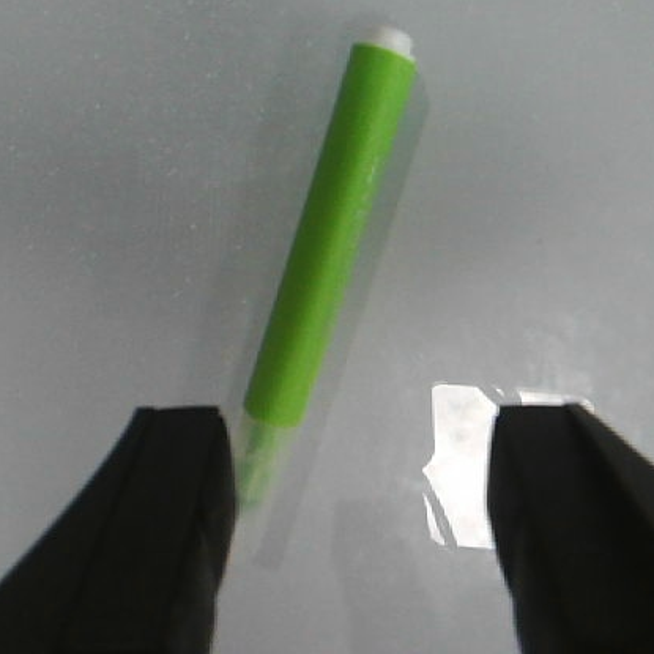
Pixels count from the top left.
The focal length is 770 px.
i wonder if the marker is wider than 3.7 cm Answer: no
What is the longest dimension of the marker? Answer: 12.7 cm
